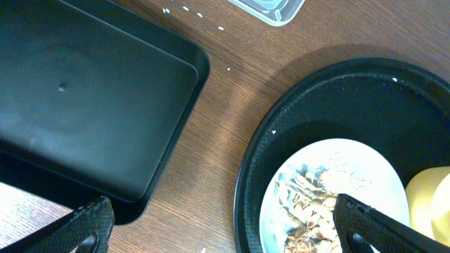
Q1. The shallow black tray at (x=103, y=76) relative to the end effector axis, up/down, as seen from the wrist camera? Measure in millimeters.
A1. 13 mm up

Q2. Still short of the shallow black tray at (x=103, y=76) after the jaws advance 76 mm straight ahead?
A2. Yes

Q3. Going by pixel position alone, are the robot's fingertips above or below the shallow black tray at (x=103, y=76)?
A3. Below

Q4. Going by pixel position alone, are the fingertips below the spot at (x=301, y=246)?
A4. No

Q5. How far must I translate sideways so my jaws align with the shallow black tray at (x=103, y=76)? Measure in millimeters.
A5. 132 mm to the left

